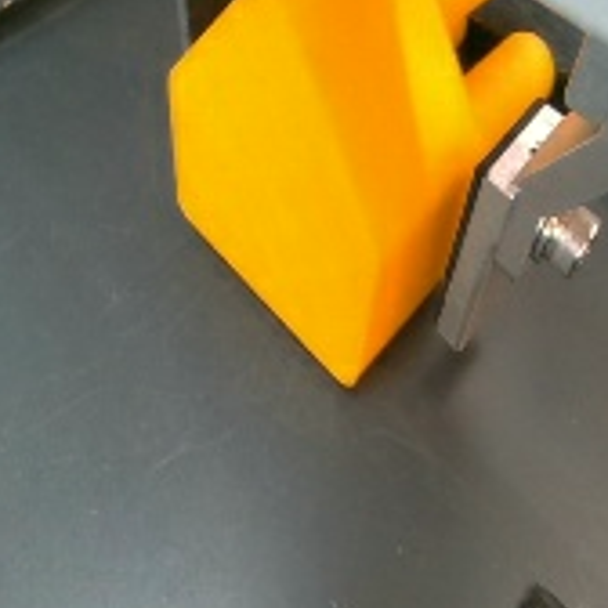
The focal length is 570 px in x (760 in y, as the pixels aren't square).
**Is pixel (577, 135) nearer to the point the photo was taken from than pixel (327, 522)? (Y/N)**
Y

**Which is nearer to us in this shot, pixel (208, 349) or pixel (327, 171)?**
Pixel (327, 171)

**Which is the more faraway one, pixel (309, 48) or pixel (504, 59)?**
Pixel (504, 59)

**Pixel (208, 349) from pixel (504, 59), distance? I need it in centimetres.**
10.0 cm

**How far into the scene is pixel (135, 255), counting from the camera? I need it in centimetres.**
15.3 cm

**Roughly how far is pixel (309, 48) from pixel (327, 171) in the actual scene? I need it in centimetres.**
1.7 cm

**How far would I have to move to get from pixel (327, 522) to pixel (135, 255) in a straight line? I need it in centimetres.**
7.5 cm

